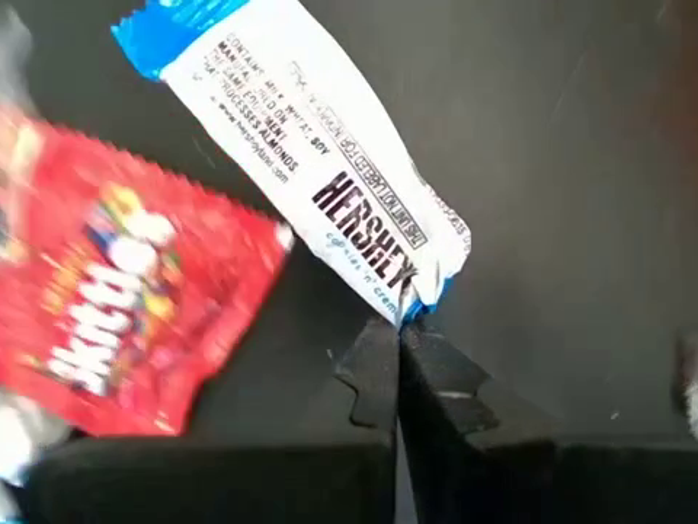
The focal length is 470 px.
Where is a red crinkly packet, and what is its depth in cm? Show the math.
Pixel: (101, 322)
Edge pixels: (52, 413), (167, 172)
Size in the image = √((167 - 52)² + (413 - 172)²) = 267 px
True size ≈ 7.4 cm
Distance = focal length · true size / size in the image = 470 · 7.4 / 267 = 13.0 cm
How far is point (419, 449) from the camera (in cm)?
8.6
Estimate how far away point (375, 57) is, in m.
0.140
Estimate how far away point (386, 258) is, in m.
0.098
